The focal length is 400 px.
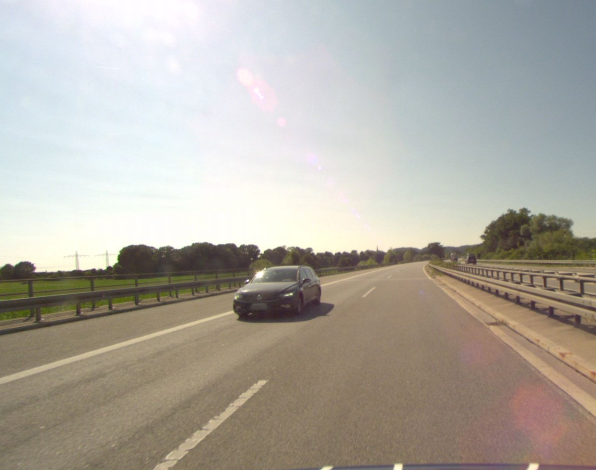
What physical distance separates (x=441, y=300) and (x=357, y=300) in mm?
3516

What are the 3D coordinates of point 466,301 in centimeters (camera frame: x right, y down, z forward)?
(621, 246, 1367)

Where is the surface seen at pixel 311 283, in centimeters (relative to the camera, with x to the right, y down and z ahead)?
(54, 155, 1280)

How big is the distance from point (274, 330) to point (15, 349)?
510cm

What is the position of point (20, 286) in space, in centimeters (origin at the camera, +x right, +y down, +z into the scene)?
(-760, 157, 1382)

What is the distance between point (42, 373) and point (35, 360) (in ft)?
3.76

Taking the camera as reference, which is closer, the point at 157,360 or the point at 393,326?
the point at 157,360

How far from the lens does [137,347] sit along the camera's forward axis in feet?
31.0

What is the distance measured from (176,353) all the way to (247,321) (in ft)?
12.8

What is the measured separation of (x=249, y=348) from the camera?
8.19 metres

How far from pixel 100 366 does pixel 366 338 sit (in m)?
4.71

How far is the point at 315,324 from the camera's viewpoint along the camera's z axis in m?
10.7

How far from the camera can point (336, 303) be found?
1562cm

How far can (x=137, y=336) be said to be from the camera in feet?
34.5

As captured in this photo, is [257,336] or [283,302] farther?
[283,302]

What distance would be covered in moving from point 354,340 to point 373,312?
4.52 m

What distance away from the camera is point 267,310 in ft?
37.5

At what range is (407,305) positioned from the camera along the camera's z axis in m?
13.8

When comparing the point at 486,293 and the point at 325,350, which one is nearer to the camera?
the point at 325,350

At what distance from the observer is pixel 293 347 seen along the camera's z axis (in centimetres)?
799

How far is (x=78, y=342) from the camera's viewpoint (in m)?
10.2

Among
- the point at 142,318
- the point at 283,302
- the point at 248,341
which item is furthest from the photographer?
the point at 142,318

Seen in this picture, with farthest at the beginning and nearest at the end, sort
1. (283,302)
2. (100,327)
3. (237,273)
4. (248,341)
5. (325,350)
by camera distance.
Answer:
1. (237,273)
2. (100,327)
3. (283,302)
4. (248,341)
5. (325,350)
